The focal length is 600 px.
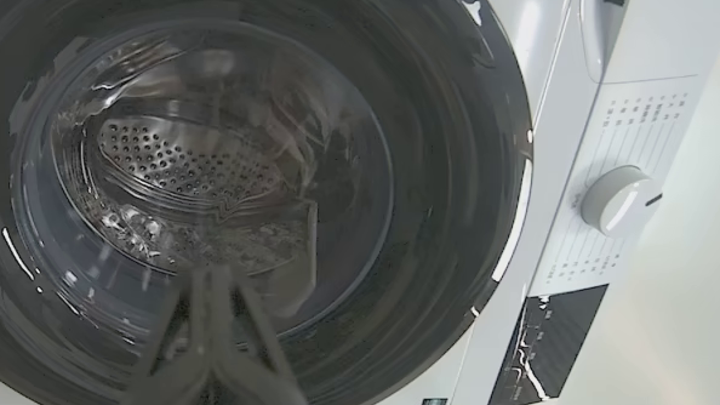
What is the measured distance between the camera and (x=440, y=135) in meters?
0.431

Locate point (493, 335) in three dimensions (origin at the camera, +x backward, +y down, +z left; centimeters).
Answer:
(-60.2, 12.6, -12.2)

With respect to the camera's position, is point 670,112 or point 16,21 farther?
point 670,112

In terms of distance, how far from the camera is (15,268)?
430 mm

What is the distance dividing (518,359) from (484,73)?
335mm

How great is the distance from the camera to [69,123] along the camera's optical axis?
0.409 m

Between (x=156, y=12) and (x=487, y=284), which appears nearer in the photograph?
(x=156, y=12)

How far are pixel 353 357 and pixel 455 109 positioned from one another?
0.234m

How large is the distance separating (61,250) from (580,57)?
0.425 m

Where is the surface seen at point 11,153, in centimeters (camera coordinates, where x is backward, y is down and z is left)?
(-39.2, -3.7, 25.8)

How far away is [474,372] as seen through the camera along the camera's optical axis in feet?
2.064

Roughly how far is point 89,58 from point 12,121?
0.244ft

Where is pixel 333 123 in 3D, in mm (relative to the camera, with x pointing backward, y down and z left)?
(-445, -59, 20)

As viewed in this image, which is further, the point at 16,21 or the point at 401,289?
the point at 401,289

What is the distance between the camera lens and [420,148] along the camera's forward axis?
43.9 centimetres

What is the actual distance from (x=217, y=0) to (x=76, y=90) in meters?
0.126

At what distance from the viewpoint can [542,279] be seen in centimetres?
57.9

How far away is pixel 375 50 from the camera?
0.396 m

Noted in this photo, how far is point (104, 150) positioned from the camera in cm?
44.1

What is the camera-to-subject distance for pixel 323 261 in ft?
1.685

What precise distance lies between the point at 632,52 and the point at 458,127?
0.139 meters
